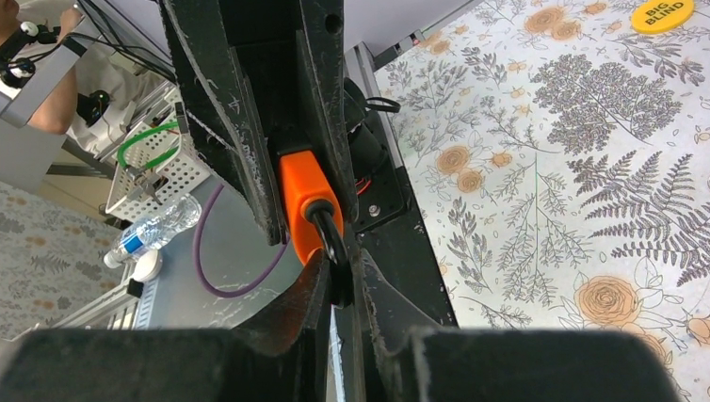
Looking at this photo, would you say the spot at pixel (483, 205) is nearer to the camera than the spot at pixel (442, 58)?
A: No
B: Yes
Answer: B
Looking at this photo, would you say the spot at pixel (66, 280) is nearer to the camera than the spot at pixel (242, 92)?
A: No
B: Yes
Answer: A
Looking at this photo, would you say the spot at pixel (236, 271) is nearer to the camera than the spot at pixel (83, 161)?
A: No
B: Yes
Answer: B
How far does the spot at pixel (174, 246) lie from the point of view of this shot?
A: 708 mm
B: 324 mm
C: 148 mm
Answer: A
